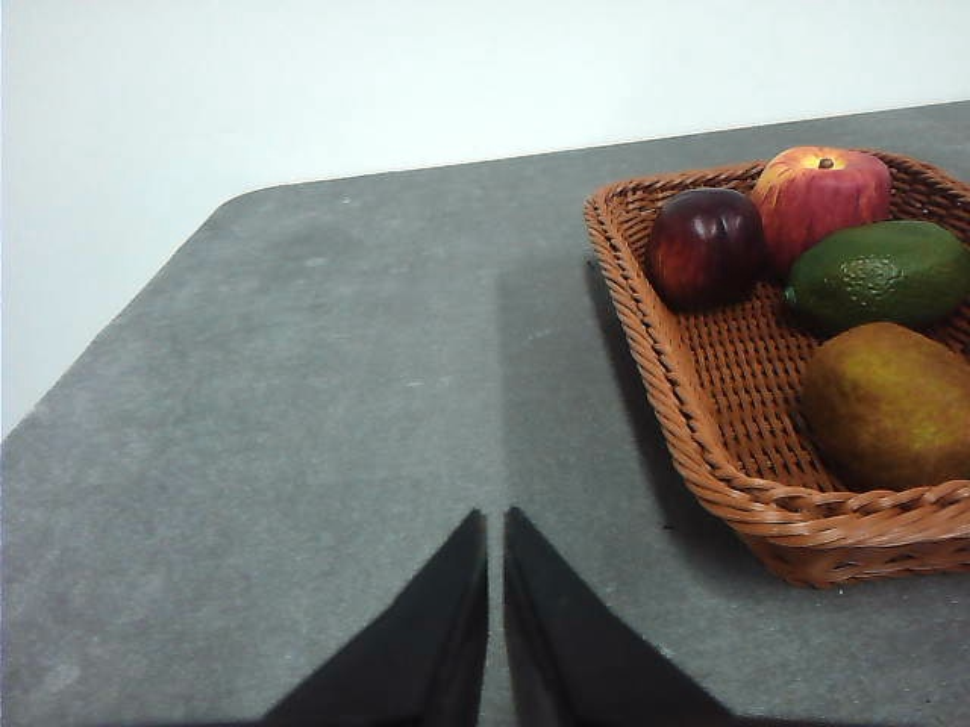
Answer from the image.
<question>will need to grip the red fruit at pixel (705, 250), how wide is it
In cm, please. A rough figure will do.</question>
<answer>6cm</answer>
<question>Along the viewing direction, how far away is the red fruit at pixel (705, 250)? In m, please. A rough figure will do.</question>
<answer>0.35m</answer>
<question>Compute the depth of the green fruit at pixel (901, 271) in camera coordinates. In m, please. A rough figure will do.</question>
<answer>0.31m</answer>
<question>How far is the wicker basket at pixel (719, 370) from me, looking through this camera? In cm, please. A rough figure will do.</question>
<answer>34cm</answer>
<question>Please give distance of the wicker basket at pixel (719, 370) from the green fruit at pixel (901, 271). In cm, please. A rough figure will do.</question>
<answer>9cm</answer>
